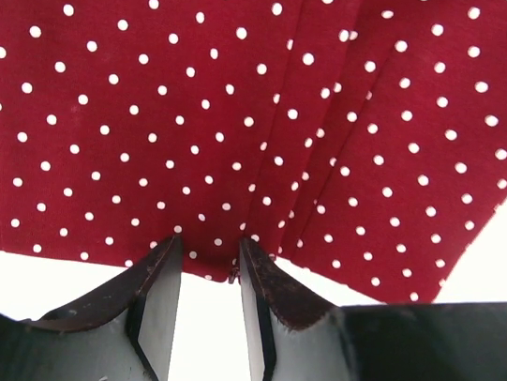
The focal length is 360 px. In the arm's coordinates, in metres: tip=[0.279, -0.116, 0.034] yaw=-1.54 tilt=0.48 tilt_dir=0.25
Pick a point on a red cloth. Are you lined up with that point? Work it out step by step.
Red cloth: at (311, 131)
Going straight down, the gripper lands at: (213, 233)
Error right in the picture ≈ 0.037 m
Error up in the picture ≈ 0.043 m
Picture right, in the arm's axes = (cos(yaw), sin(yaw)) = (cos(-1.54), sin(-1.54)) = (0.031, -1.000)
Picture up, in the arm's axes = (-sin(yaw), cos(yaw)) = (1.000, 0.031)
Move = error right * picture right + error up * picture up = 0.037 * (0.031, -1.000) + 0.043 * (1.000, 0.031) = (0.044, -0.036) m
New position = tip + move = (0.279, -0.116) + (0.044, -0.036) = (0.323, -0.152) m
Length of the move = sqrt(0.044^2 + (-0.036)^2) = 0.057 m
Lined up (within 0.02 m)? 0.057 >= 0.02, so no
